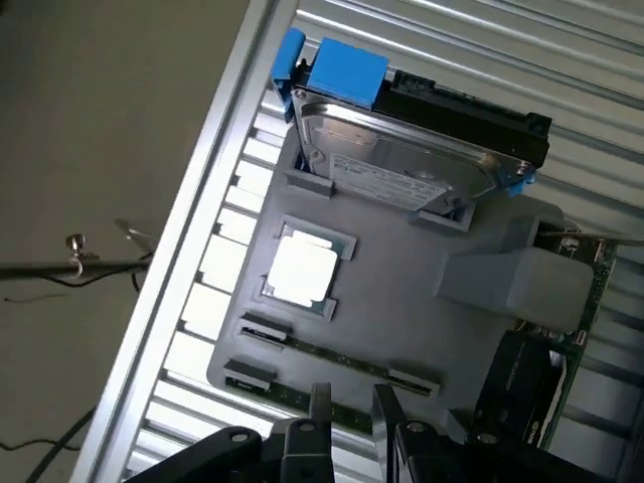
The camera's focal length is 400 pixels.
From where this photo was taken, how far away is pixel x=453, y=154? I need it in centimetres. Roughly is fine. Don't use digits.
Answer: sixteen centimetres
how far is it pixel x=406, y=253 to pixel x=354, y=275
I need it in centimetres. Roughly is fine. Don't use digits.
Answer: four centimetres
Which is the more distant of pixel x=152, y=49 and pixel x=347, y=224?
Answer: pixel x=152, y=49
